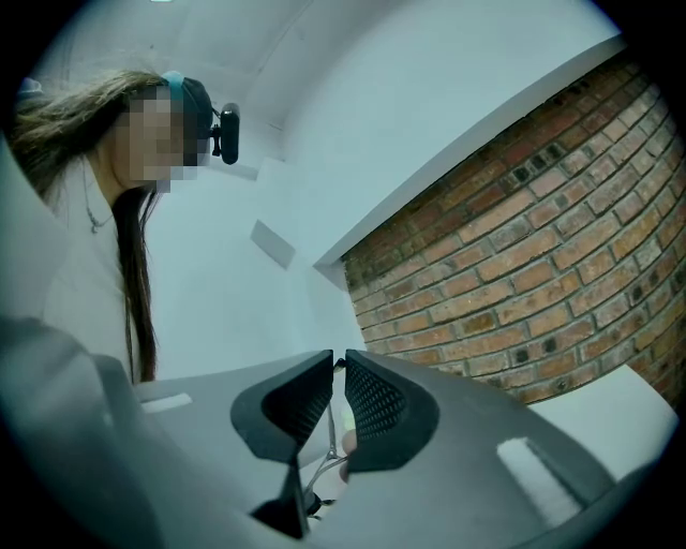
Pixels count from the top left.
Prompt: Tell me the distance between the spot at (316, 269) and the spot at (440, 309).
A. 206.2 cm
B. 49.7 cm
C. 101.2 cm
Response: B. 49.7 cm

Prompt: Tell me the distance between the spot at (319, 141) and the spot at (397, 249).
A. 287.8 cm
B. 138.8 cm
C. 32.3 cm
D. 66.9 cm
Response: D. 66.9 cm

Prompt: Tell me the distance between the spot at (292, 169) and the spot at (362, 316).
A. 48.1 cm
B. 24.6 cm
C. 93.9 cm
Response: C. 93.9 cm

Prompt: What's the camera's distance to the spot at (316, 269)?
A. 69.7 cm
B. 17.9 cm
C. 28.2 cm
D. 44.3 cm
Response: A. 69.7 cm

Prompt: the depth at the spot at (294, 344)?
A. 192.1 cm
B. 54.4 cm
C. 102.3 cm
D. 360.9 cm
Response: B. 54.4 cm

